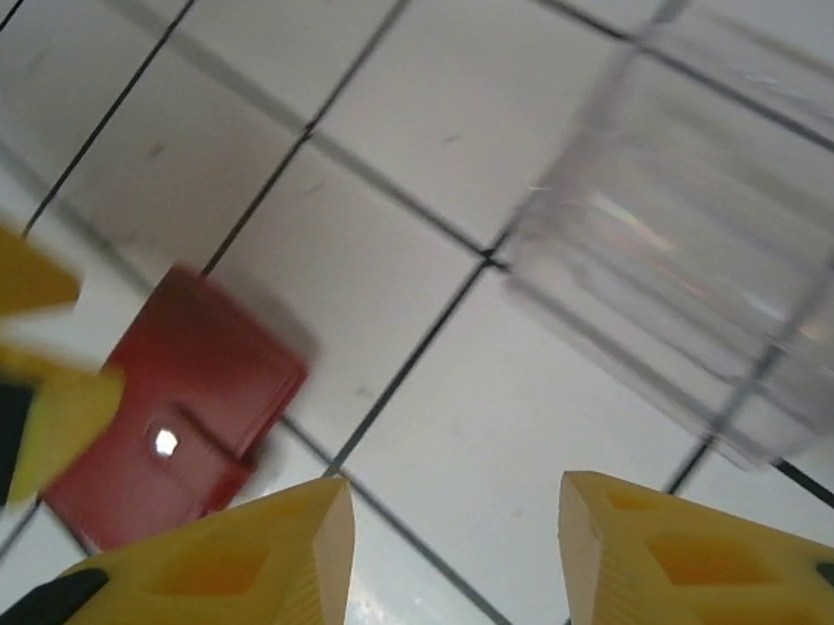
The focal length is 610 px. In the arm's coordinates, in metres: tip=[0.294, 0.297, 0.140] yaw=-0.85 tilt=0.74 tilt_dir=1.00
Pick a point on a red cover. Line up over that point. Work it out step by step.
Red cover: pixel (213, 379)
Going straight down, the gripper lands at: (541, 462)
Gap right in the picture ~ -0.121 m
Gap up in the picture ~ 0.032 m
Picture right, in the arm's axes = (cos(yaw), sin(yaw)) = (cos(-0.85), sin(-0.85)) = (0.660, -0.751)
Picture up, in the arm's axes = (-sin(yaw), cos(yaw)) = (0.751, 0.660)
Move = gap right * picture right + gap up * picture up = -0.121 * (0.660, -0.751) + 0.032 * (0.751, 0.660) = (-0.056, 0.112) m
New position = tip + move = (0.294, 0.297) + (-0.056, 0.112) = (0.238, 0.409) m
Distance to move = sqrt((-0.056)**2 + 0.112**2) = 0.125 m
Lined up before the move (within 0.02 m)? 0.125 >= 0.02, so no
